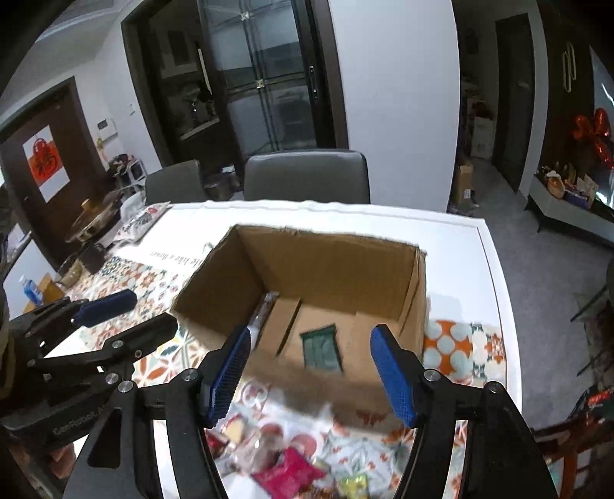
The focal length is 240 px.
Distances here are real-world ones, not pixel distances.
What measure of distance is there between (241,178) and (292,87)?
791 millimetres

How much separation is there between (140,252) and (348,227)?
0.604m

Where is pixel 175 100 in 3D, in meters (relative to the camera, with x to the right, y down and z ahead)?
(-1.545, -1.879, 1.890)

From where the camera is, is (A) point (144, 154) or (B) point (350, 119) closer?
(B) point (350, 119)

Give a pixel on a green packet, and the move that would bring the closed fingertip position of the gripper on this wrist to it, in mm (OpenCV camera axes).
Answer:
(321, 347), offset (14, 75, 174)

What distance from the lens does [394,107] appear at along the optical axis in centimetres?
91.8

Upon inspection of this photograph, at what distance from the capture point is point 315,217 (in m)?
0.542

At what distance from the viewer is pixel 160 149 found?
59.16 inches

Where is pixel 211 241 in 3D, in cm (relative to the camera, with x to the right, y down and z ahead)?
(-24.3, -5.7, 54.5)

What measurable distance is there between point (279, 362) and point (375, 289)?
0.166m

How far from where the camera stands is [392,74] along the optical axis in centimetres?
79.1

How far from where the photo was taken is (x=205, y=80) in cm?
225.1

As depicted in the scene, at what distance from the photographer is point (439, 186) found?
1.136 m

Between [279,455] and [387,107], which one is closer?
[279,455]

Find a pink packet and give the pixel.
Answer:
(292, 474)

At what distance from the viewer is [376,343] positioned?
0.345ft

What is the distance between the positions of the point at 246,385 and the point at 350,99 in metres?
1.224

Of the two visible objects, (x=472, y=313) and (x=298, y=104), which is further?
(x=298, y=104)

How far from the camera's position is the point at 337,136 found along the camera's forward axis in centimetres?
113.5
